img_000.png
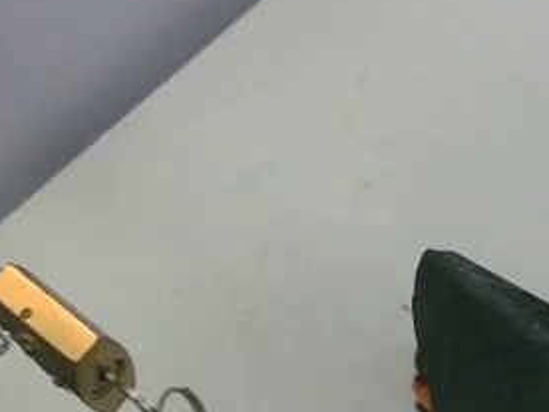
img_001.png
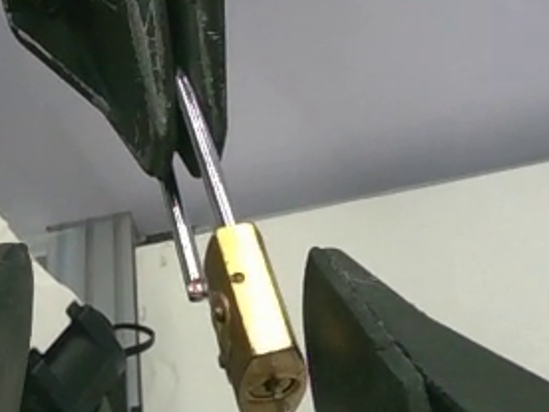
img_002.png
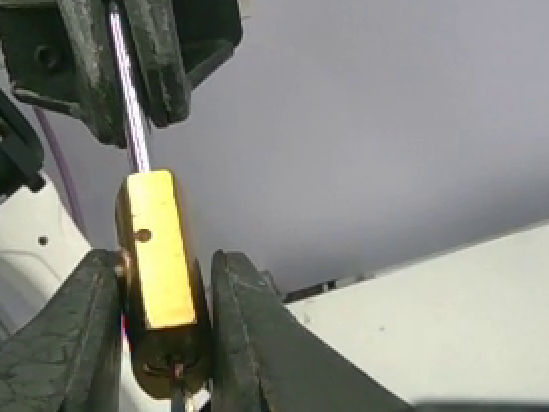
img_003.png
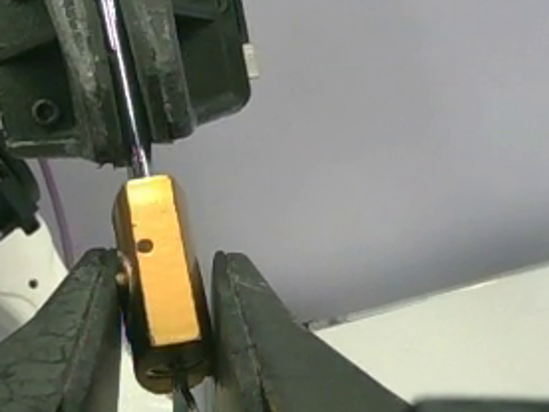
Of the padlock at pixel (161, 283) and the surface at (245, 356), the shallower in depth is the surface at (245, 356).
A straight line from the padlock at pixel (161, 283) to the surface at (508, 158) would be 774 mm long.
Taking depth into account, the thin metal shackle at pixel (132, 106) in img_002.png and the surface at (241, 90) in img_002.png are 653 mm apart.
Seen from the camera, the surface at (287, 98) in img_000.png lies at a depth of 829 mm.
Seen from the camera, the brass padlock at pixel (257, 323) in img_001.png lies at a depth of 142 mm.
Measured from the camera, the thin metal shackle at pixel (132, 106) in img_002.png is 143 mm away.
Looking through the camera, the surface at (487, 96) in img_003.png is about 816 mm away.
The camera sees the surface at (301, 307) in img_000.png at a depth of 672 mm.
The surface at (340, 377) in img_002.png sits 92 mm from the camera.
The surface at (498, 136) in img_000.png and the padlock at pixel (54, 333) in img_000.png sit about 615 mm from each other.
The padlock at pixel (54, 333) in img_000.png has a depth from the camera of 150 mm.
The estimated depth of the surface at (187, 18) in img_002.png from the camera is 207 mm.
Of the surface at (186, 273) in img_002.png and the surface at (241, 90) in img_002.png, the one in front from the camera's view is the surface at (186, 273) in img_002.png.
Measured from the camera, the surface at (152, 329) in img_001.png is 798 mm away.
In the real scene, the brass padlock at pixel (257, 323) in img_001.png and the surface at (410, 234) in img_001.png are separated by 718 mm, point to point.
